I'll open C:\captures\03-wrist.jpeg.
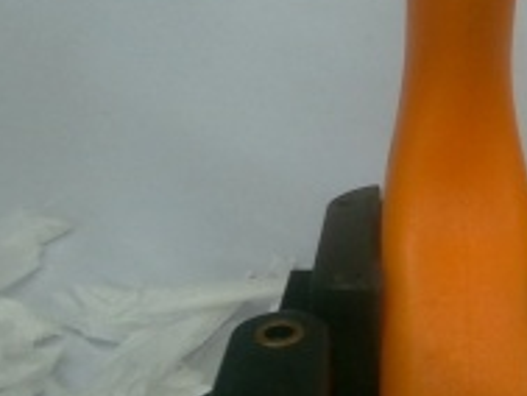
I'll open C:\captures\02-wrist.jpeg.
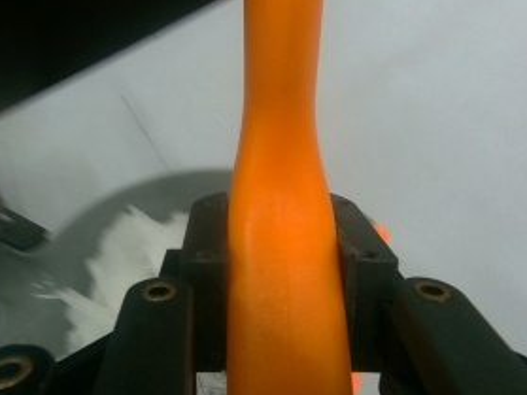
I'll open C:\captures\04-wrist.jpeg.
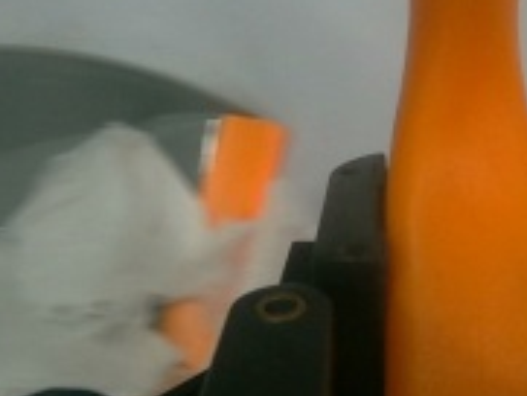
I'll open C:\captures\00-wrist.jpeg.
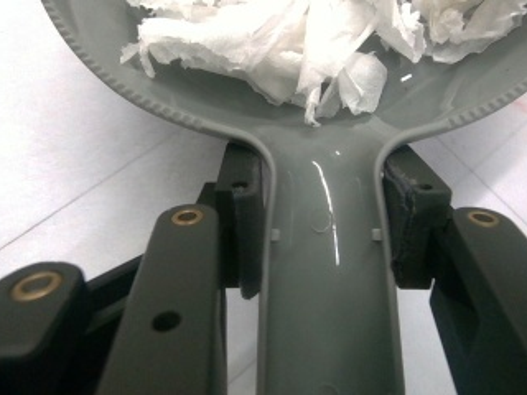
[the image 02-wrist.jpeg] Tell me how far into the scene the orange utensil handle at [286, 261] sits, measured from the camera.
~7.9 centimeters
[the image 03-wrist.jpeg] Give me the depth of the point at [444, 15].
~9.2 centimeters
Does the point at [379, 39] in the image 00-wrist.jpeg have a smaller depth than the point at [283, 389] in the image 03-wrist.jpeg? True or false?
false
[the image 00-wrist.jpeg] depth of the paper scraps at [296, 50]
~11.1 centimeters
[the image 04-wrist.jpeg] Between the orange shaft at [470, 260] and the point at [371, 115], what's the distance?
~10.0 centimeters
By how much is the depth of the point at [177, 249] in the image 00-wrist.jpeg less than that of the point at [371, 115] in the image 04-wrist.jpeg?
10.5 centimeters
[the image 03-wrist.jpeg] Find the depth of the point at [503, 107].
~9.6 centimeters
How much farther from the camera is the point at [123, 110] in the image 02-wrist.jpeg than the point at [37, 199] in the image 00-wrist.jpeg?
13.5 centimeters
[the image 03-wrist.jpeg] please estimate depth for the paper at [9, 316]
~21.6 centimeters
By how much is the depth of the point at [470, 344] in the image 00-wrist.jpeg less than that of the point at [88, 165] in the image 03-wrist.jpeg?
18.2 centimeters
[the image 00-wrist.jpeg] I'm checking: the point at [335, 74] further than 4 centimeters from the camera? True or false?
true
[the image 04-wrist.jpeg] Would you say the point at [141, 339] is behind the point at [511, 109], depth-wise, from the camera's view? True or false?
true
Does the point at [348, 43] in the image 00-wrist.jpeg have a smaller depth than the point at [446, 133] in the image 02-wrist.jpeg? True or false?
true
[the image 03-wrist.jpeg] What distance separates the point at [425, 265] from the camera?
~7.9 centimeters
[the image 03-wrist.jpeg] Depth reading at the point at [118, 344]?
~19.9 centimeters
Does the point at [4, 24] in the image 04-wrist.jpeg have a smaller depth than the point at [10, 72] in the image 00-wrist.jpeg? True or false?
false
